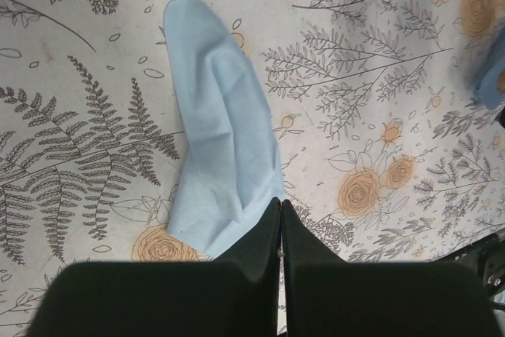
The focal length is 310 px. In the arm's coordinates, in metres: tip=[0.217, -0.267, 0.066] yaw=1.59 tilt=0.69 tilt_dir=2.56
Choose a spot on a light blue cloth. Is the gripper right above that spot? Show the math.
Light blue cloth: pixel (230, 183)
Spot straight below the gripper: (251, 174)
Gap right in the picture ≈ -0.012 m
Gap up in the picture ≈ -0.004 m
Picture right, in the arm's axes = (cos(yaw), sin(yaw)) = (cos(1.59), sin(1.59)) = (-0.019, 1.000)
Picture up, in the arm's axes = (-sin(yaw), cos(yaw)) = (-1.000, -0.019)
Move = gap right * picture right + gap up * picture up = -0.012 * (-0.019, 1.000) + (-0.004) * (-1.000, -0.019) = (0.004, -0.012) m
Target = tip + move = (0.217, -0.267) + (0.004, -0.012) = (0.221, -0.279) m
Length of the move = sqrt(0.004^2 + (-0.012)^2) = 0.013 m
Lined up (within 0.02 m)? 0.013 < 0.02, so yes
